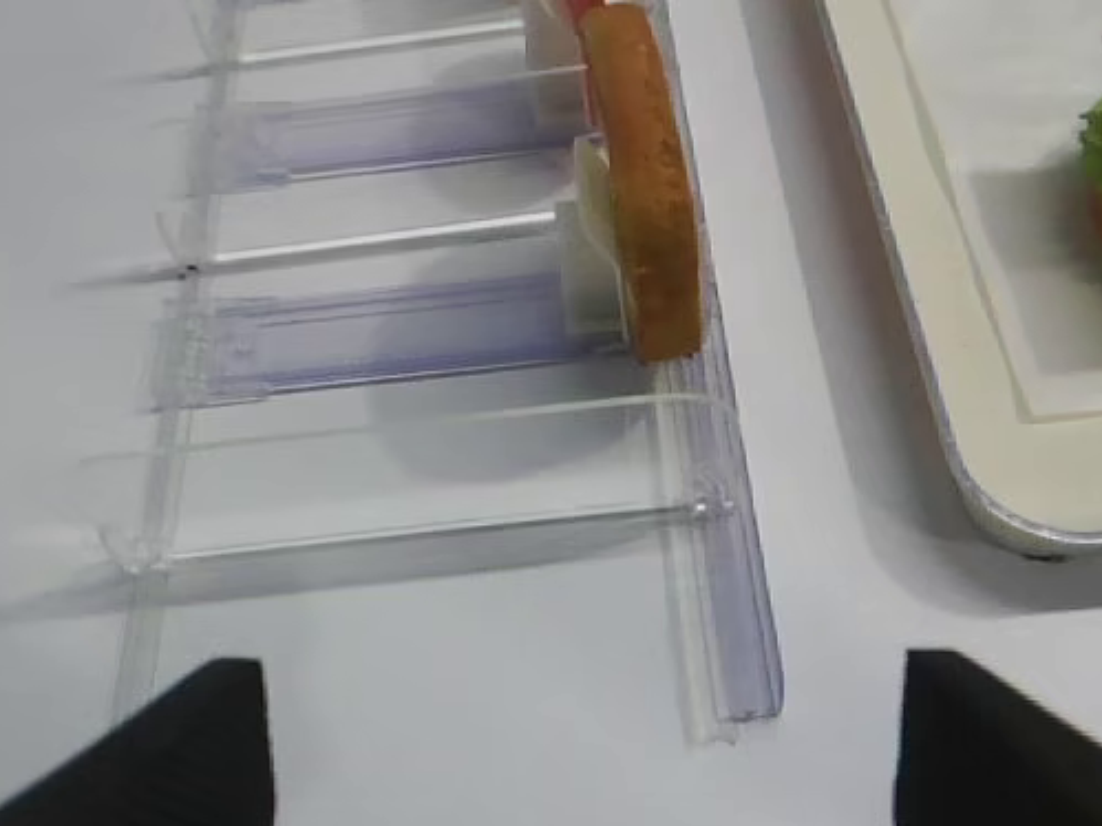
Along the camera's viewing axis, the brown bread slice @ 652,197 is twenty-six centimetres out.
